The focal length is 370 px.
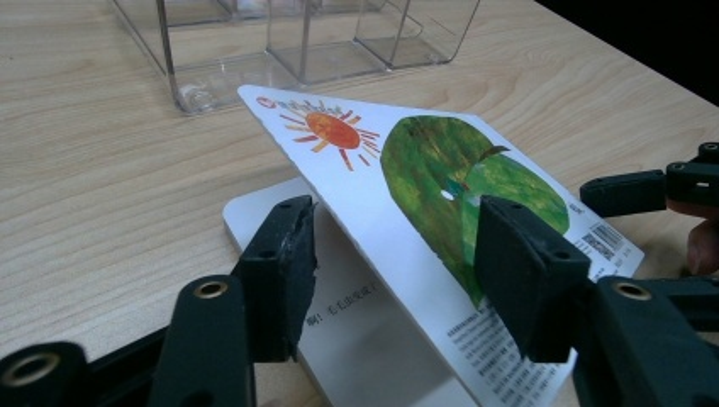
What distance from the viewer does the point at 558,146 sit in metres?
0.282

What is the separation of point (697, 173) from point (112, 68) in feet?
1.087

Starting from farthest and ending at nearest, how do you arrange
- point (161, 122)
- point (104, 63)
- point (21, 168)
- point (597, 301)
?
1. point (104, 63)
2. point (161, 122)
3. point (21, 168)
4. point (597, 301)

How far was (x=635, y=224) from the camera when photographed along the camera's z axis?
24.0cm

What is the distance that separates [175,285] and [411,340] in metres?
0.099

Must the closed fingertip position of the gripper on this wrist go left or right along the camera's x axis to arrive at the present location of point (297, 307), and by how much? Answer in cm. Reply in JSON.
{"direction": "left", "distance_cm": 2.3}

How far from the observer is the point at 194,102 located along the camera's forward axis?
21.7 centimetres

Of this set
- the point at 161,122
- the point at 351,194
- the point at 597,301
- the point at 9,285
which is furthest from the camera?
the point at 161,122

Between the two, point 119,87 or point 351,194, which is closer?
point 351,194

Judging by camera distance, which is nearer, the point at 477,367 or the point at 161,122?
the point at 477,367

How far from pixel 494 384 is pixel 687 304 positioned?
39 millimetres

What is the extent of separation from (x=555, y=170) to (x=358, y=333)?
0.193 meters

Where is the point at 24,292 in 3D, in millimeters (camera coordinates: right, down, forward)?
(-122, 32, 133)

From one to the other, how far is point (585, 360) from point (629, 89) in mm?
436

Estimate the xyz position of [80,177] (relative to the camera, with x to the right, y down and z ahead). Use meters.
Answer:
(-0.129, -0.012, 0.169)

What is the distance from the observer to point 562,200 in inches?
7.60

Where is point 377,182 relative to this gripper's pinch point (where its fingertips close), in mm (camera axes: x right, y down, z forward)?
(-4, -14, 4)

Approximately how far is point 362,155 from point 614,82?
0.399 metres

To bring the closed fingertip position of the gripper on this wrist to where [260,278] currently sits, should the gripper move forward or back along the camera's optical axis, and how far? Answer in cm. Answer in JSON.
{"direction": "back", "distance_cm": 4.3}

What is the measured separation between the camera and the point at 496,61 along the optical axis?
0.357 m

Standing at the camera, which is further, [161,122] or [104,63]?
[104,63]

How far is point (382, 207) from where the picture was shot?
108 mm

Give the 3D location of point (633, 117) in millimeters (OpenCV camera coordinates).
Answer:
(260, -82, 346)

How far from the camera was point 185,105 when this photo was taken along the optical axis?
0.211 meters

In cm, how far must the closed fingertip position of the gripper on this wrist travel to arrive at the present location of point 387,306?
5.9

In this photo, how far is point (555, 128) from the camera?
30.0cm

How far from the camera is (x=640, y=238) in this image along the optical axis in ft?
0.763
